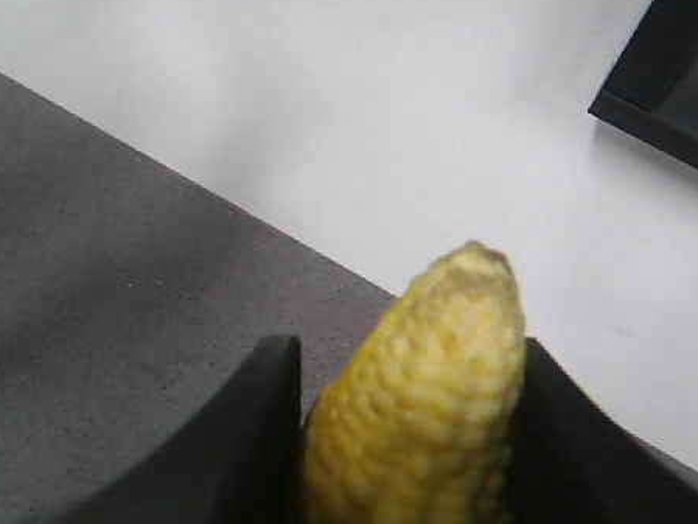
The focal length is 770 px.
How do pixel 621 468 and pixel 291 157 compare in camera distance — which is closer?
pixel 621 468

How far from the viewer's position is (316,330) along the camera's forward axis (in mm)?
724

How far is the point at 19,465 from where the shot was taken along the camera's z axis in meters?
0.578

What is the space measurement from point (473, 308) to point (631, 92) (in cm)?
43.2

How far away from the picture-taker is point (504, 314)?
0.099 metres

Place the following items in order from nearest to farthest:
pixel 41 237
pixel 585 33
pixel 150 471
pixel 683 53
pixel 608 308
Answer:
1. pixel 150 471
2. pixel 683 53
3. pixel 585 33
4. pixel 608 308
5. pixel 41 237

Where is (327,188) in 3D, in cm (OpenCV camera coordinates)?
(-2.1, -7.0, 73.7)

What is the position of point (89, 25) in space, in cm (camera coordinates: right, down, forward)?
(-25.1, -23.0, 75.0)

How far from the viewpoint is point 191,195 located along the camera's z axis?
0.801m

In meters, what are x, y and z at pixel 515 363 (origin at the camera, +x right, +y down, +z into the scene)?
(0.022, 0.013, 0.099)

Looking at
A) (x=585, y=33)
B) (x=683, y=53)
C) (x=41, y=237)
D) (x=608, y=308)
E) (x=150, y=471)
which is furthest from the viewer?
(x=41, y=237)

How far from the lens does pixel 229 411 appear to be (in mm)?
91

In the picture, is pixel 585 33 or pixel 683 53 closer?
pixel 683 53

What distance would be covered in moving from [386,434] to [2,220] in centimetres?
70.1

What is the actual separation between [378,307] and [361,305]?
0.017m

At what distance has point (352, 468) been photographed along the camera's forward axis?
0.329 ft

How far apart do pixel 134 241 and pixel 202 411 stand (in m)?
0.673

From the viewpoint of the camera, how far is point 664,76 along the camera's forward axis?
1.535 ft

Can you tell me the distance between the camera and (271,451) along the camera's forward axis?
9.3 centimetres

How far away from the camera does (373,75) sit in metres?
0.637

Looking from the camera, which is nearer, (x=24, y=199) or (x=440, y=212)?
(x=440, y=212)

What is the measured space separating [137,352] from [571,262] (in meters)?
0.375

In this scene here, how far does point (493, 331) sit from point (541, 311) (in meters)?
0.629
